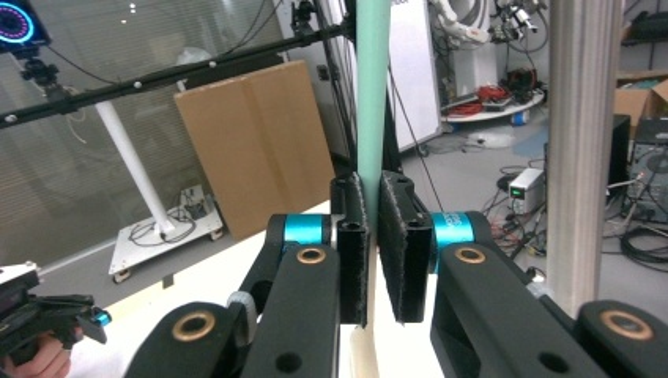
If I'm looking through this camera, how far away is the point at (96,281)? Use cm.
195.4
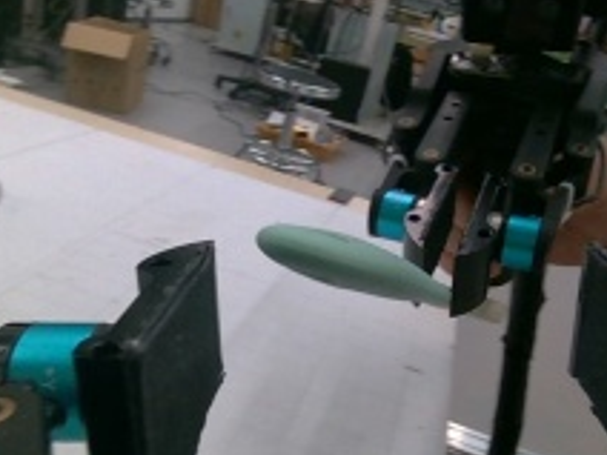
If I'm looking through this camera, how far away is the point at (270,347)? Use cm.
34.3
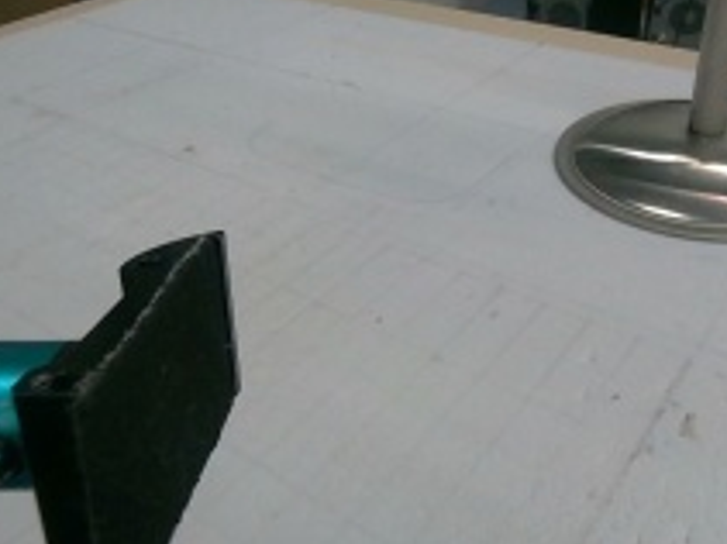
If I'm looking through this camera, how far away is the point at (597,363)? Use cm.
26.3
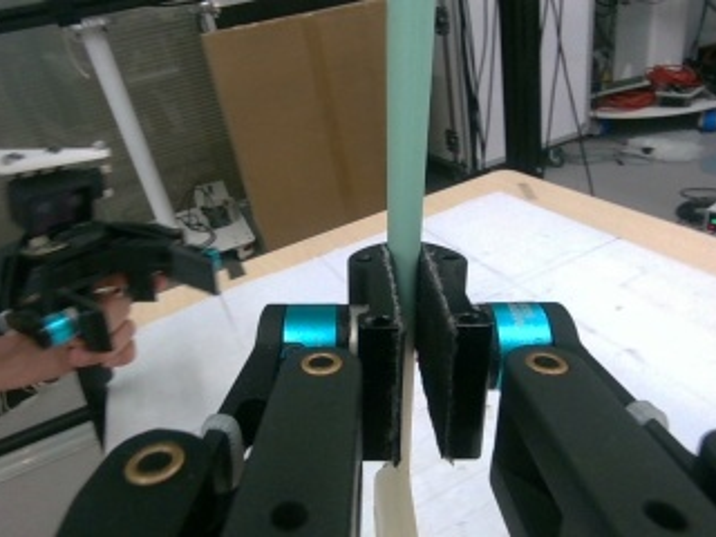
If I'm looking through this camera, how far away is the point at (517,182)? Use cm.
71.3
